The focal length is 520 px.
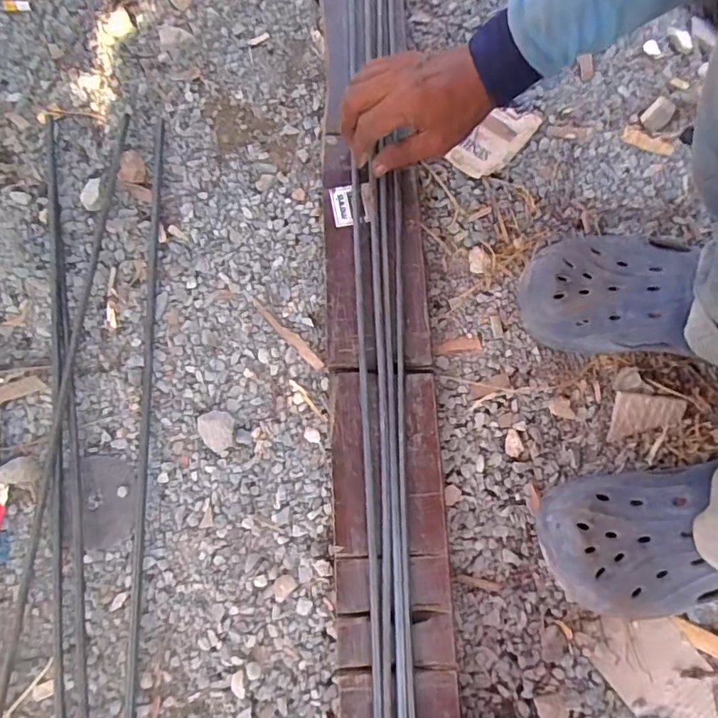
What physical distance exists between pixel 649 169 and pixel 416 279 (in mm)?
284

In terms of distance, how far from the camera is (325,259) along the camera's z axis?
48.1 centimetres

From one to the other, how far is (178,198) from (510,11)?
33.1 centimetres

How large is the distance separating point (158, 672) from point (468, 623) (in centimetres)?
25.0

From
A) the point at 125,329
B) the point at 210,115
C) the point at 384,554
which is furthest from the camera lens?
the point at 210,115

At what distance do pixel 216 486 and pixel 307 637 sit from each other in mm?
144

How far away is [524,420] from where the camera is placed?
463 millimetres

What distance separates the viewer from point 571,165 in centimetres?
53.7

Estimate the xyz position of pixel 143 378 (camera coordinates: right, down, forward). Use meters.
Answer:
(-0.193, 0.018, 0.469)

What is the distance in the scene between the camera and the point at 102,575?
1.410 feet

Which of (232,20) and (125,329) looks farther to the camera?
(232,20)

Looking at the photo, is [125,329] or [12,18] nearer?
[125,329]

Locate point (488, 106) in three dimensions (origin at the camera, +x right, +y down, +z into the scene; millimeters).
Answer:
(107, -208, 432)

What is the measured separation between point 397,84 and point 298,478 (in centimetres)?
33.5

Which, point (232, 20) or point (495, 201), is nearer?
point (495, 201)

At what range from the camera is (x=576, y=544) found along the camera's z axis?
1.263 ft

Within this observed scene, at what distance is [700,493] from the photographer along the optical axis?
0.39 m

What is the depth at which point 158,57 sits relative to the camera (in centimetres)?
55.3

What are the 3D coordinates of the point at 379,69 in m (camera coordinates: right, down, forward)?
(0.017, -0.240, 0.434)

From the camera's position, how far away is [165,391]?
0.47 metres

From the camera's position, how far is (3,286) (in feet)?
1.59

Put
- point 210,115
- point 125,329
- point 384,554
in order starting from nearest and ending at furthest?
point 384,554, point 125,329, point 210,115

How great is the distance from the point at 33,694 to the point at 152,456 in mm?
197
